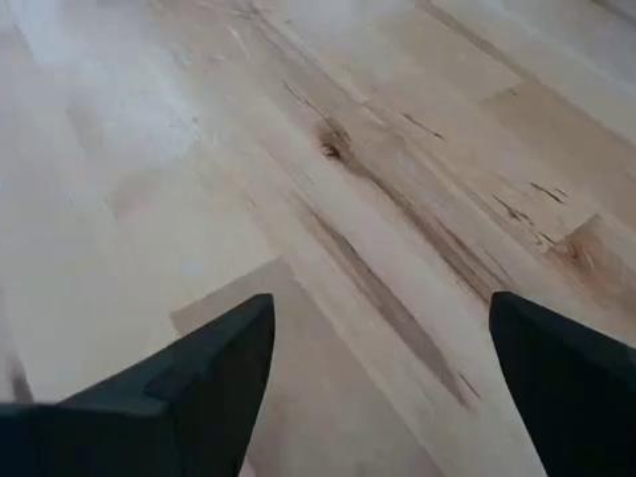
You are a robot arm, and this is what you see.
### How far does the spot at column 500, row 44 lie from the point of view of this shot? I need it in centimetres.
Roughly 25.7 centimetres.

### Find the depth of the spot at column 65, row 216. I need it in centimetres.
Roughly 17.7 centimetres.

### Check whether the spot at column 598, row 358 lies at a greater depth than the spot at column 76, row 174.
No.

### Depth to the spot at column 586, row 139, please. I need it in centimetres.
Roughly 20.7 centimetres.

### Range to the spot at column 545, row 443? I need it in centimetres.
Roughly 8.0 centimetres.

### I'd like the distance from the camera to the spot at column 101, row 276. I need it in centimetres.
Roughly 16.1 centimetres.

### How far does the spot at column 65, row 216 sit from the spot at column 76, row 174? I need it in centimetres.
Roughly 2.3 centimetres.

